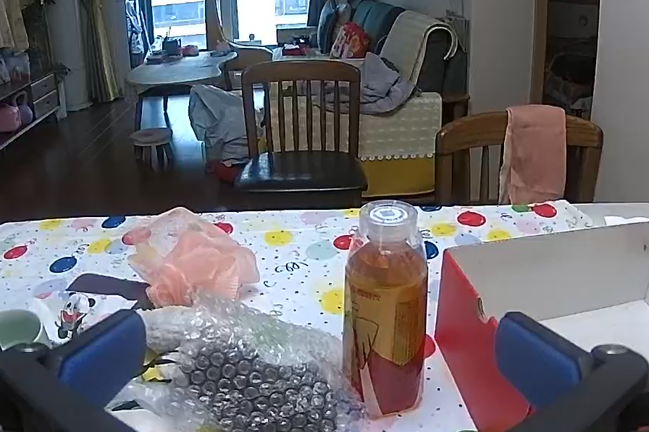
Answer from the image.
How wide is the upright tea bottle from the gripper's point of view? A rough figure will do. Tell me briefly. Somewhere near 64 millimeters.
